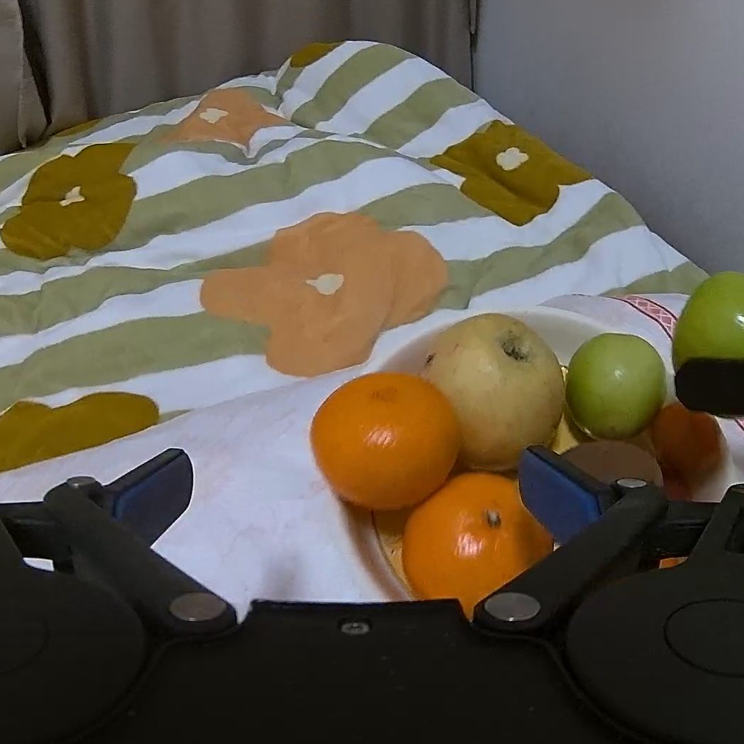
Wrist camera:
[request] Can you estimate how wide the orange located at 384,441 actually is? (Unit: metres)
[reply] 0.058
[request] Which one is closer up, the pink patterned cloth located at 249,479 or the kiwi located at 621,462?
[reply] kiwi
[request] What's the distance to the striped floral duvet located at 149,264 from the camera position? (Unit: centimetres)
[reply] 65.7
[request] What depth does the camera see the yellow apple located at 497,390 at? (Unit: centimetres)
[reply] 21.6
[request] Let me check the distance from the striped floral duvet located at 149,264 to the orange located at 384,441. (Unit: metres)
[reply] 0.557
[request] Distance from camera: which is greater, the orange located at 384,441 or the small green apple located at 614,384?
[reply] small green apple
